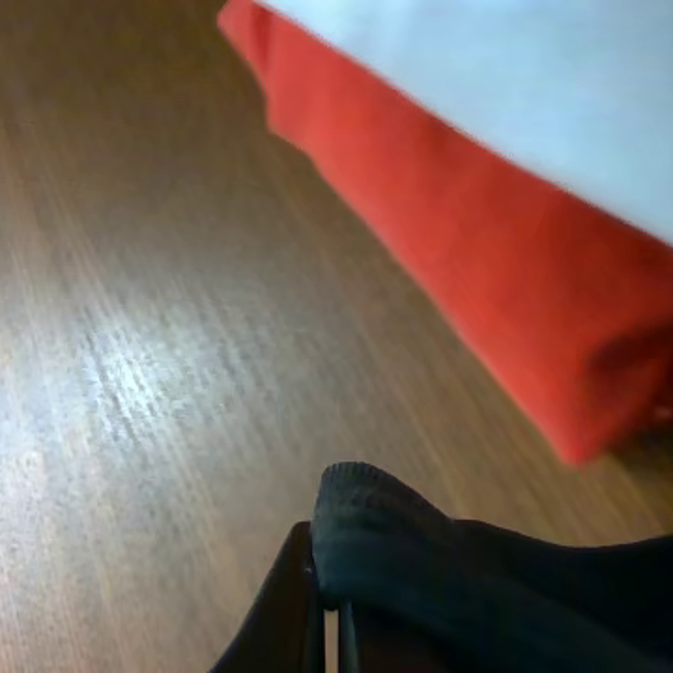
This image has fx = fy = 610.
**Question:** Robot, is the red cloth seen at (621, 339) under 2.1 inches from your finger tips?
**Answer:** no

